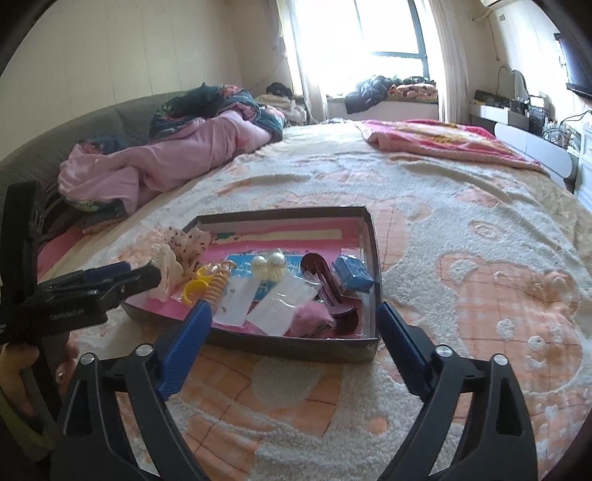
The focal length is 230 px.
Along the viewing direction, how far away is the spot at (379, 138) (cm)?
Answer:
66.4
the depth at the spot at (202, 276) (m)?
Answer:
0.273
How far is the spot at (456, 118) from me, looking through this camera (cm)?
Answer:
182.4
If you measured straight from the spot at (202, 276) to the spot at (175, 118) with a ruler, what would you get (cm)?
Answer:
122.4
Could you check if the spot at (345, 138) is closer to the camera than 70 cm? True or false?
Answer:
false
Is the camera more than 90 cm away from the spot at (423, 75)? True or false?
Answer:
true
